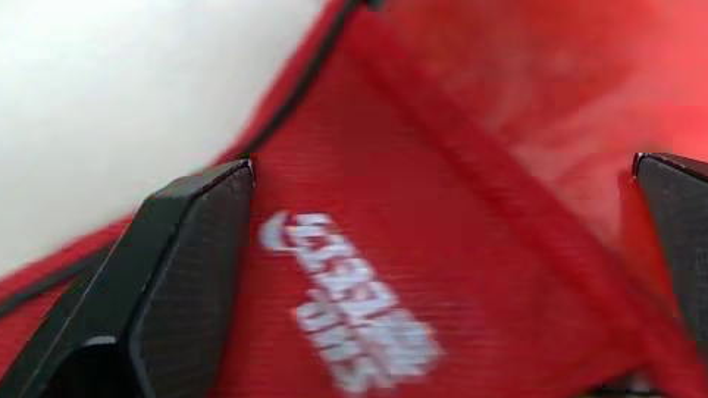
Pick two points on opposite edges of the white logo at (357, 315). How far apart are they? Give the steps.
Physical size ≈ 3.4 cm
Opposite edges: (292, 214), (401, 383)
Apparent size = √((401 - 292)² + (383 - 214)²) = 201 px
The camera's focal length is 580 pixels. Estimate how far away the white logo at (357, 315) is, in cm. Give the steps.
Distance = focal length × physical size / apparent size = 580 × 3.4 / 201 = 9.8 cm
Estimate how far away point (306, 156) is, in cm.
11.0
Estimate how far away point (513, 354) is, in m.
0.09
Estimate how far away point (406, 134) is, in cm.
11.3
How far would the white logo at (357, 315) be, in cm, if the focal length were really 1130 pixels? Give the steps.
Distance = focal length × physical size / apparent size = 1130 × 3.4 / 201 = 19.1 cm
